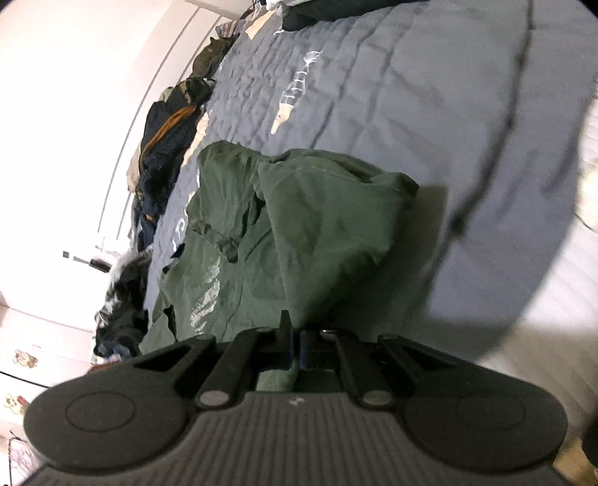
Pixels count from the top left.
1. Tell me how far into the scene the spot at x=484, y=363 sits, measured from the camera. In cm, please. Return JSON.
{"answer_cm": 11.5}
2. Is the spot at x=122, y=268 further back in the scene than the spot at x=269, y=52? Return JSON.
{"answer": true}
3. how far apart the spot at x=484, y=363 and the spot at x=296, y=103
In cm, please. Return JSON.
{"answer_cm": 32.8}
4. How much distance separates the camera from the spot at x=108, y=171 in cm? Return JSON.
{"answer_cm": 150.5}
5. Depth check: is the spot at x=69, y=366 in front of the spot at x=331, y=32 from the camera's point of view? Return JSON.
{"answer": false}
